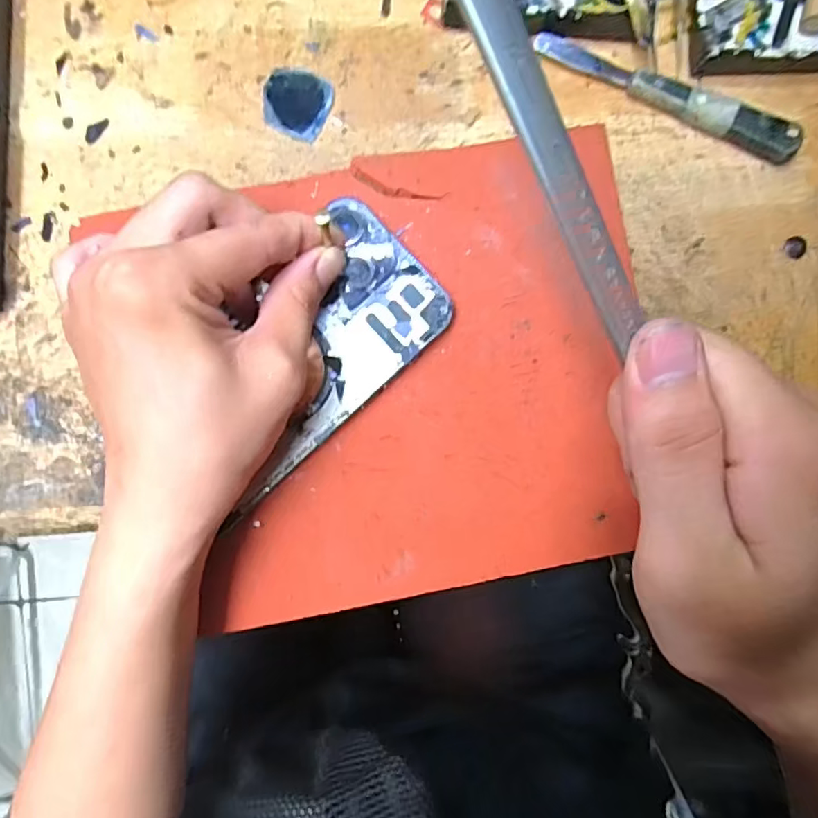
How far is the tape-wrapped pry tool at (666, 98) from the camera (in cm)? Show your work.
Opposite edges: (532, 42), (799, 149)
Physical span parallel to the image plane ≈ 13.5 cm
Apparent span = √((799 - 532)² + (149 - 42)²) = 288 px
Focal length ≈ 550 px
Distance from the camera = focal length · physical span / apparent span = 550 · 13.5 / 288 = 25.8 cm
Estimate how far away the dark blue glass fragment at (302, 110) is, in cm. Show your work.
Opposite edges: (298, 69), (298, 140)
Physical span parallel to the image plane ≈ 3.3 cm
Apparent span = 140 - 69 = 71 px
Distance from the camera = focal length · physical span / apparent span = 550 · 3.3 / 71 = 25.6 cm
